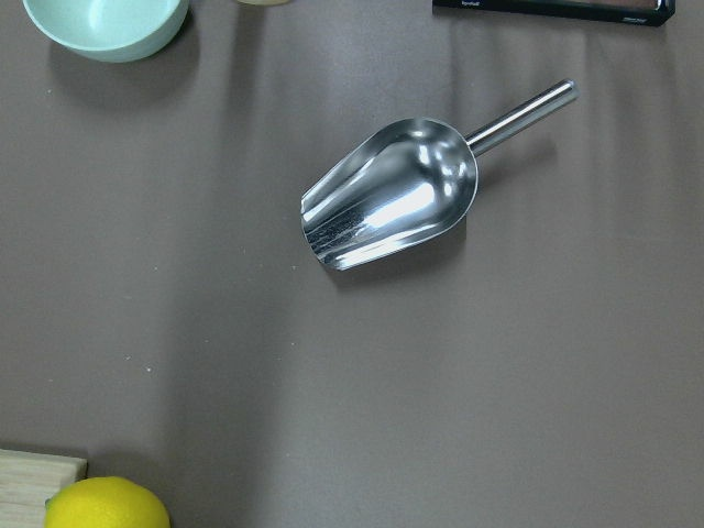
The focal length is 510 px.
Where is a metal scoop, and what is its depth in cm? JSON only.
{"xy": [404, 186], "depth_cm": 40.8}
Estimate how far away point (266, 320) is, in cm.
41.8
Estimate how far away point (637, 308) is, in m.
0.42
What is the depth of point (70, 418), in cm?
40.6
